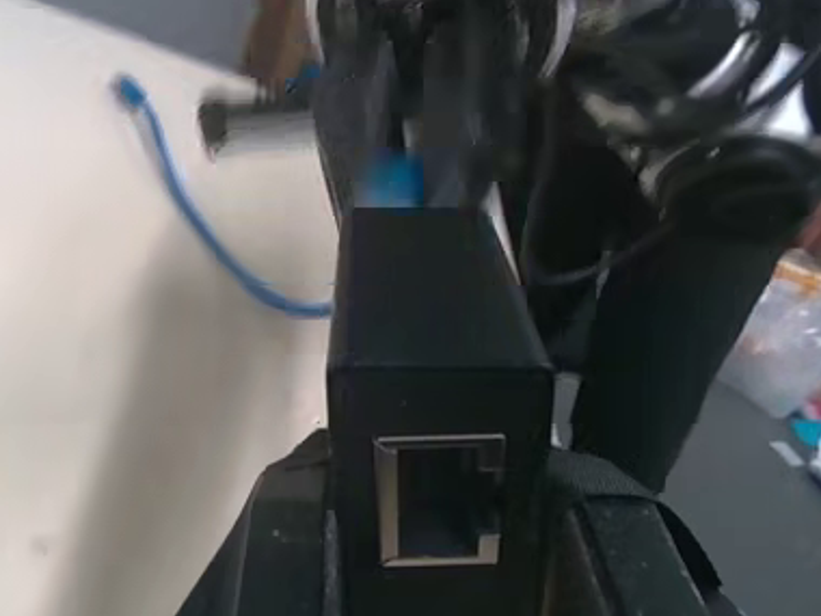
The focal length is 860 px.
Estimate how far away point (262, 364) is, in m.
0.334
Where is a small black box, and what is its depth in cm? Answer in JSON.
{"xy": [437, 377], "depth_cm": 7.4}
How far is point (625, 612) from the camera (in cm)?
6.3
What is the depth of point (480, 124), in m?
0.166
